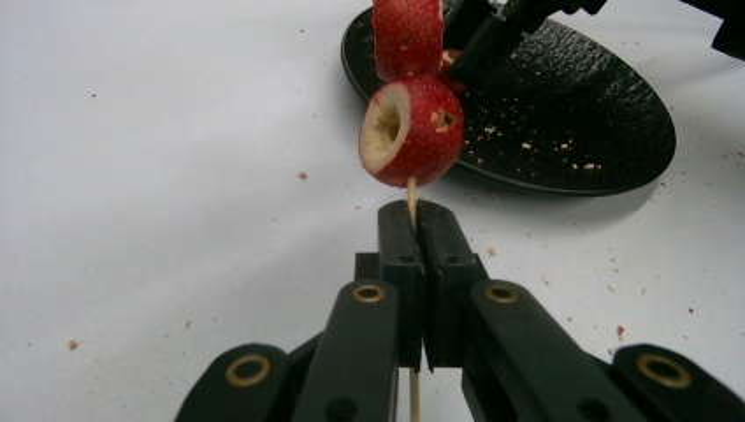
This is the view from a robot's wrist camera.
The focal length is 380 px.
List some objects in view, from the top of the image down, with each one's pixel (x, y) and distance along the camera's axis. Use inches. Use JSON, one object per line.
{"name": "red fruit piece", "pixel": [408, 34], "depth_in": 4.3}
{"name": "black plate", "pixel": [566, 116], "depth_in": 9.5}
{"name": "red fruit piece", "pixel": [412, 127], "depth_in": 3.8}

